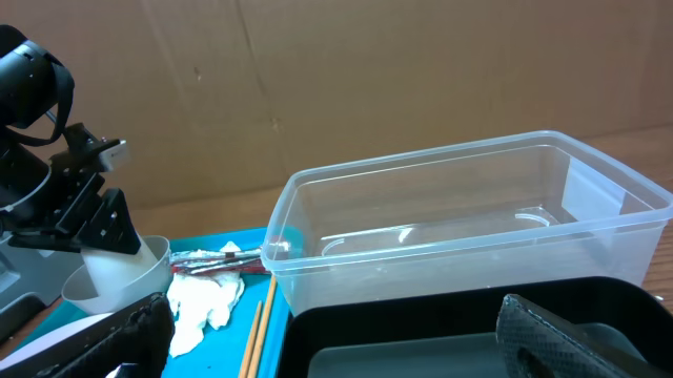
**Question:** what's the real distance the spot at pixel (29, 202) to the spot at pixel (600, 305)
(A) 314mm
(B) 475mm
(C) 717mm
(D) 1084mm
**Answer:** B

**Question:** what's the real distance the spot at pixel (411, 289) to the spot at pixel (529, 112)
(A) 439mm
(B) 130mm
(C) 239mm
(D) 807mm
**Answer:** A

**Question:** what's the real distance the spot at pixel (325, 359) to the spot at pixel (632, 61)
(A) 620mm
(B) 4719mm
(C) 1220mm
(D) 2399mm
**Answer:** A

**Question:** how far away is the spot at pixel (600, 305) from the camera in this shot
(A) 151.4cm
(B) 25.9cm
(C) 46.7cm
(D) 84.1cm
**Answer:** B

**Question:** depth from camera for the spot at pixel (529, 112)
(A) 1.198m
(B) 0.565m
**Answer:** B

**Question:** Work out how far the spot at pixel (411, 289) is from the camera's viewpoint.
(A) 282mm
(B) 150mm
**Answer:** A

